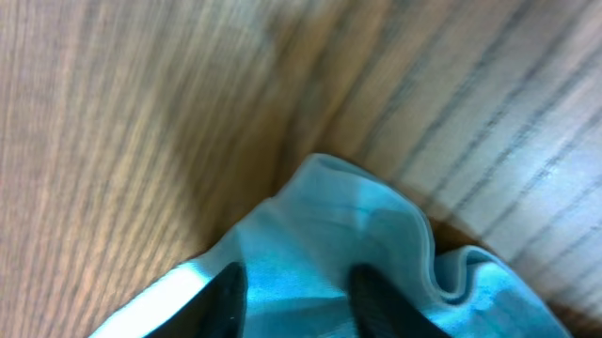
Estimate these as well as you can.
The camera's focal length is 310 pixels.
Question: I'm aiming for the gathered blue cloth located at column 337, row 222: left or right from here?
Answer: Right.

Question: Using the camera on my hand, how far up or down is the gathered blue cloth from where I point? (in cm)
Answer: 2.2 cm up.

